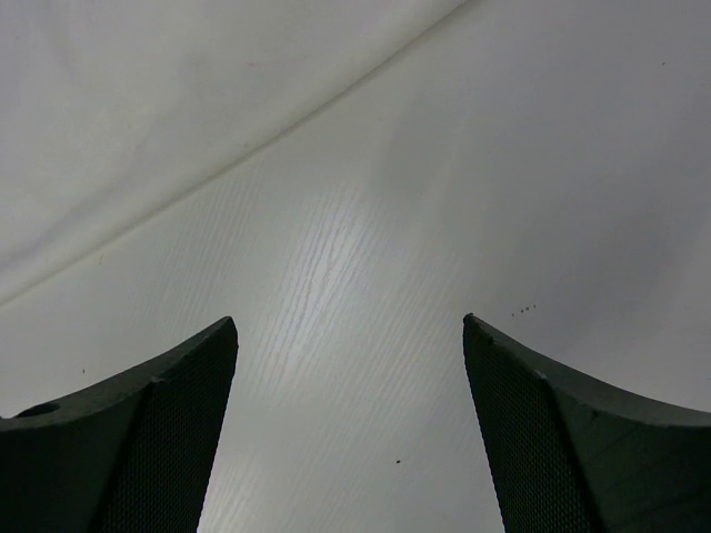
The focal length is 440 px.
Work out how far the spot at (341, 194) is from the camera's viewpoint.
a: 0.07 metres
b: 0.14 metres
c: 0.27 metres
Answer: c
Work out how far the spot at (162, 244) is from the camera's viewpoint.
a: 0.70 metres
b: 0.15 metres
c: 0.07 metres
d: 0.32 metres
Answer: d
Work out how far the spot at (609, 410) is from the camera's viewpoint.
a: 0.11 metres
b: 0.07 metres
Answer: b
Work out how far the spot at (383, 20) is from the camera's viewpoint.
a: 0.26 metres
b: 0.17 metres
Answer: a
